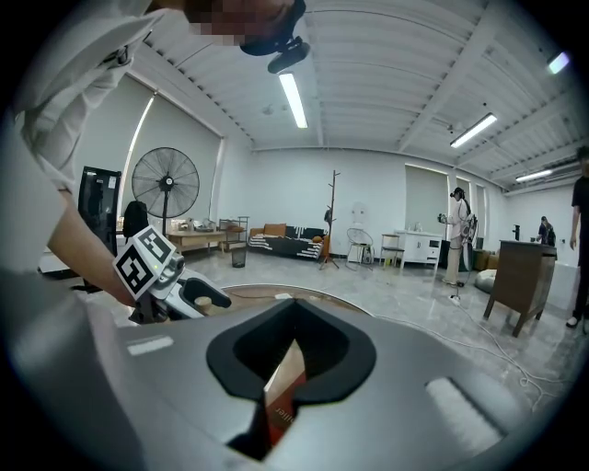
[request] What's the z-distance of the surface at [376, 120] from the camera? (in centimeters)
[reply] The depth is 208.9 centimeters.
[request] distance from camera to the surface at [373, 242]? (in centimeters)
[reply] It's about 305.6 centimeters away.
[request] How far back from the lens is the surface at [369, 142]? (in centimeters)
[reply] Somewhere near 285.0 centimeters.
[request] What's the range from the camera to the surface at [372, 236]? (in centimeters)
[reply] Its depth is about 305.9 centimeters.
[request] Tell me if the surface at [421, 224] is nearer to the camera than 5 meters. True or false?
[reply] true
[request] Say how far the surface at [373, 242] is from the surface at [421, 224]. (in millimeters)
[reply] Roughly 1489 millimeters.
